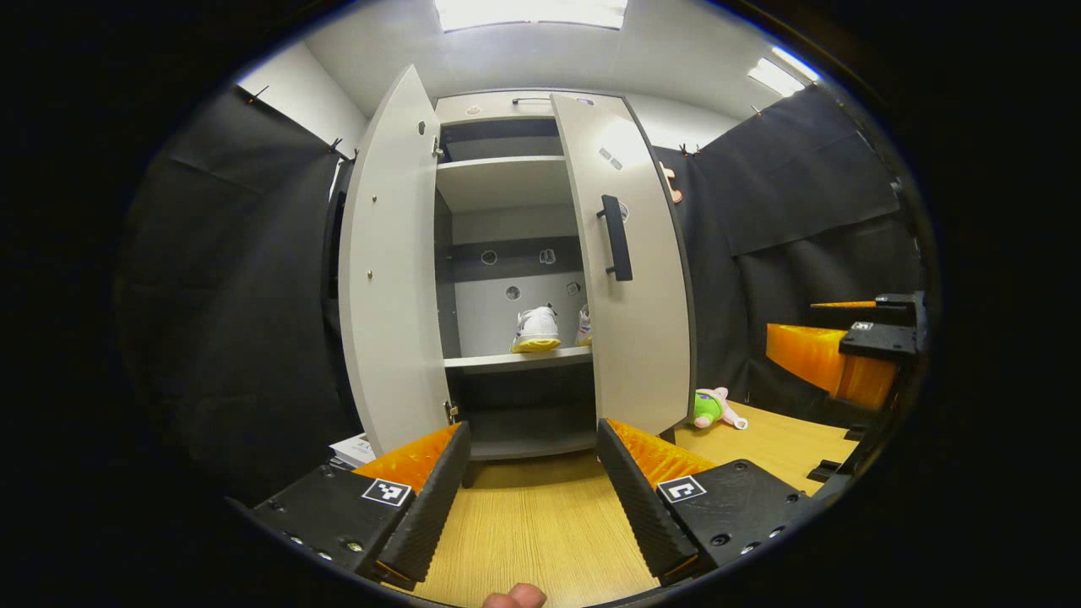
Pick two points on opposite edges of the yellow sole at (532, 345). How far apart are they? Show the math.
True span ≈ 8.0 cm
Edges: (511, 347), (560, 343)
Apparent span = √((560 - 511)² + (347 - 343)²) = 49 px
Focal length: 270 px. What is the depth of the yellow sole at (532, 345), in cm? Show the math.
Depth = focal length · true span / apparent span = 270 · 8.0 / 49 = 44.1 cm
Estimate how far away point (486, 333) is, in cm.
71.2
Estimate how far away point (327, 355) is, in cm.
70.1
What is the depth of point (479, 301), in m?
0.710
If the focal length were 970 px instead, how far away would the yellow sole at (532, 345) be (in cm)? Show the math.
Depth = focal length · true span / apparent span = 970 · 8.0 / 49 = 158.4 cm
